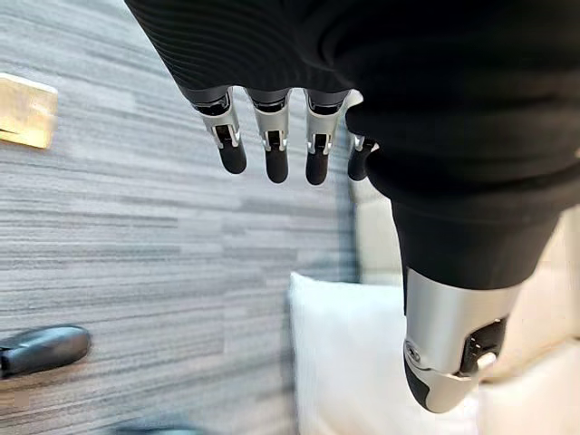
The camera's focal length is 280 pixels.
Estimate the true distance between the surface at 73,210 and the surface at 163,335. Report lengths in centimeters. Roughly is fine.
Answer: I'd say 28cm.
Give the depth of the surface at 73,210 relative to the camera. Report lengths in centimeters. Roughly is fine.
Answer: I'd estimate 51cm.
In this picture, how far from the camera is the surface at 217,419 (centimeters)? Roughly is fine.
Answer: The depth is 59cm.
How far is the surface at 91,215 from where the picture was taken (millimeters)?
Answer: Roughly 521mm.
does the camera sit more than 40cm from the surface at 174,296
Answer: Yes
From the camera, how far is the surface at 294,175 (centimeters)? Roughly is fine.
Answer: Estimated at 75cm.
